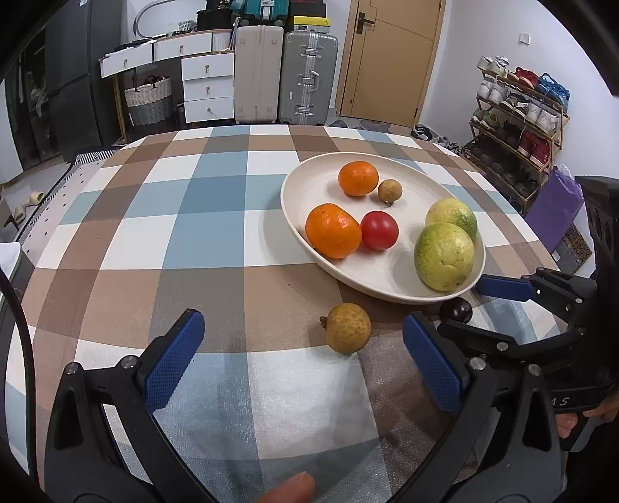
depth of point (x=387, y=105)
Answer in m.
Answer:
2.205
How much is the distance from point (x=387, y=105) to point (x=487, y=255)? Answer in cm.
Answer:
258.6
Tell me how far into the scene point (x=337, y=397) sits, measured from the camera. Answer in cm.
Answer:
13.7
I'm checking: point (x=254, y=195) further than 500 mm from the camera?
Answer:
No
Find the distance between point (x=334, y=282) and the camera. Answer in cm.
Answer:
20.7
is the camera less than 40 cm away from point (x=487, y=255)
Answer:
Yes
